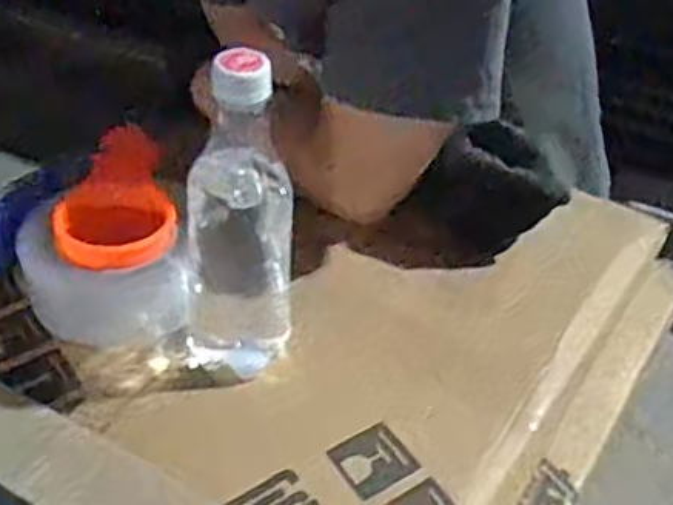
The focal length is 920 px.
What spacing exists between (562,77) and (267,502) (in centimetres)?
42.2

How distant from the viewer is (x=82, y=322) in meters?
0.622

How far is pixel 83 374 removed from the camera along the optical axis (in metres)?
0.600

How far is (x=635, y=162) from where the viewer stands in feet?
5.970

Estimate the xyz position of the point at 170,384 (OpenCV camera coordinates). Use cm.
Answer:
(-10.4, 8.3, 57.9)

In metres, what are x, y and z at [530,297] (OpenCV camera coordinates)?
(0.137, 0.032, 0.647)

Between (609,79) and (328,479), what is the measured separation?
1.454 meters

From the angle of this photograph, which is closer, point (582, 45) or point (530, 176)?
point (530, 176)

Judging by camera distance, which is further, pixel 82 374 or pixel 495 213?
pixel 495 213

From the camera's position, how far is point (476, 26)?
1.909ft

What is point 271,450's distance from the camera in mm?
546

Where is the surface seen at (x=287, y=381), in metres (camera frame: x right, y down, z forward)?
(-0.031, 0.082, 0.588)

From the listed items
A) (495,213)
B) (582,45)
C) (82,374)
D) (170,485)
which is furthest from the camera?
(582,45)

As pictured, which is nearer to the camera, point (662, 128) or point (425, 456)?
point (425, 456)

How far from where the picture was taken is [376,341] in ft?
2.048

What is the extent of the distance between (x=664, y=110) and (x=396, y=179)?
115.5cm

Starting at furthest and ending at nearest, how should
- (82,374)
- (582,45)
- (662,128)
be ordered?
1. (662,128)
2. (582,45)
3. (82,374)

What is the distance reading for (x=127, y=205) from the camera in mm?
663

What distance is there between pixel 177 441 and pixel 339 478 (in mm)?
98

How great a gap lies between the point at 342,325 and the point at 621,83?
1.330m

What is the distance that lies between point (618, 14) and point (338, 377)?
1353 millimetres

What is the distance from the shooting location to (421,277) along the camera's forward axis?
2.211 ft

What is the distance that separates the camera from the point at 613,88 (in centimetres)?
179.1
